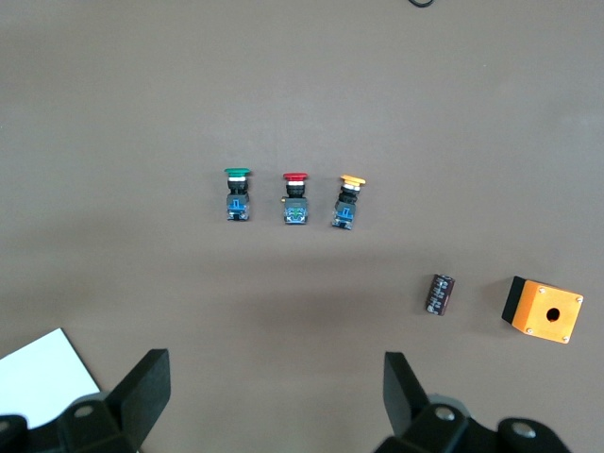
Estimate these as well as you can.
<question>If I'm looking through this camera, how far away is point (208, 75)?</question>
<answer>22.2 inches</answer>
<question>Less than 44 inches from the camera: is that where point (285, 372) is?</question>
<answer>yes</answer>
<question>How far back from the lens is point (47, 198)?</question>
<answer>23.1 inches</answer>
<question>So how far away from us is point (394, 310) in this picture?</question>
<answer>23.9 inches</answer>
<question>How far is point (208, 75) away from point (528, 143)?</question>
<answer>20.3 inches</answer>
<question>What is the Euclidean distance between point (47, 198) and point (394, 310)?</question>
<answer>23.4 inches</answer>
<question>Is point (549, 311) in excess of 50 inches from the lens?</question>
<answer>no</answer>
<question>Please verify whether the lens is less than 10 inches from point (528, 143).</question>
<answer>no</answer>
